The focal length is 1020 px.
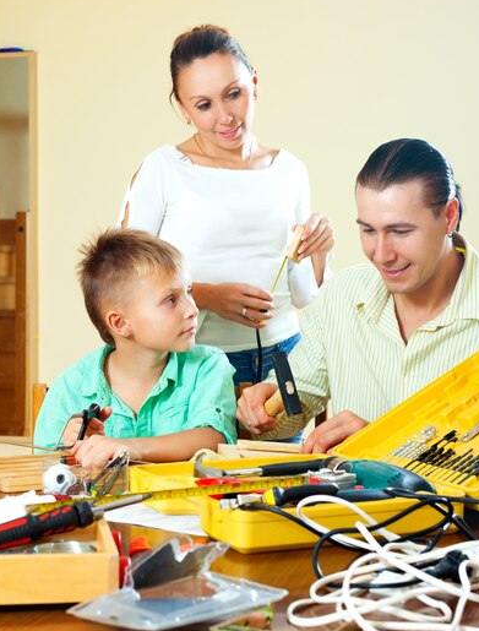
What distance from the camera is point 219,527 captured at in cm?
111

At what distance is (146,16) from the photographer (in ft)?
16.0

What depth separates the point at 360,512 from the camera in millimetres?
1026

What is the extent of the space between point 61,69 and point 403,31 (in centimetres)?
164

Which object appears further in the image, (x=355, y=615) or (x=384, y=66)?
(x=384, y=66)

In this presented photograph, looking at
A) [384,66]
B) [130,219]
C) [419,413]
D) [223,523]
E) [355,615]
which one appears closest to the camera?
[355,615]

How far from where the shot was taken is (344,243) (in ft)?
15.5

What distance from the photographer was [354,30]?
466 cm

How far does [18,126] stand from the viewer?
5.00 meters

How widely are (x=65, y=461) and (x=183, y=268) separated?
69 cm

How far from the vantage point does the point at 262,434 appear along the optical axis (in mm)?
2006

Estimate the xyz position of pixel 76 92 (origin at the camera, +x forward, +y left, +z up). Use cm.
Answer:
(492, 79, 108)

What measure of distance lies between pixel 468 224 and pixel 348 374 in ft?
8.84

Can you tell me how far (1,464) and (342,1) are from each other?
3604 mm

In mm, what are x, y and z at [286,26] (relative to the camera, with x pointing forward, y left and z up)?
(4725, -216, 1340)

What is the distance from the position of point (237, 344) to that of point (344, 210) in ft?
7.48

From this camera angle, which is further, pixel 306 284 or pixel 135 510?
pixel 306 284

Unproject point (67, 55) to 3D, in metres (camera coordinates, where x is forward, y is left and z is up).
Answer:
(4.93, 0.83, 1.26)

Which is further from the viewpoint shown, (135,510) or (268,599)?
(135,510)

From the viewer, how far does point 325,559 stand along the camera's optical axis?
1054mm

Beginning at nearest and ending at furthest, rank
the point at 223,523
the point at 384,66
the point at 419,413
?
1. the point at 223,523
2. the point at 419,413
3. the point at 384,66

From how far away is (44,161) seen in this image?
4.98 m

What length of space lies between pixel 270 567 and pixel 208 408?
3.24ft
